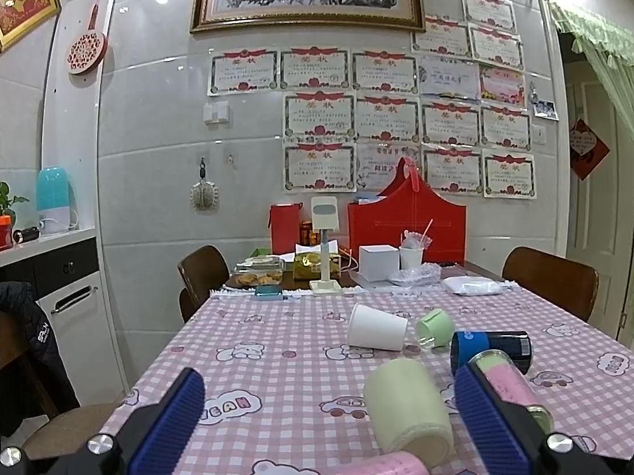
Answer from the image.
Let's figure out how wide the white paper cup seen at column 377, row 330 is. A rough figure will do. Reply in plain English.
The estimated width of the white paper cup seen at column 377, row 330 is 6 cm.
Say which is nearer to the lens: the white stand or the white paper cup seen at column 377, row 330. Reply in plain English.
Comparing how far the white stand and the white paper cup seen at column 377, row 330 are from the camera, the nearer is the white paper cup.
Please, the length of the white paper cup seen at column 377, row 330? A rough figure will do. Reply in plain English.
The span of the white paper cup seen at column 377, row 330 along its longest direction is 9 cm.
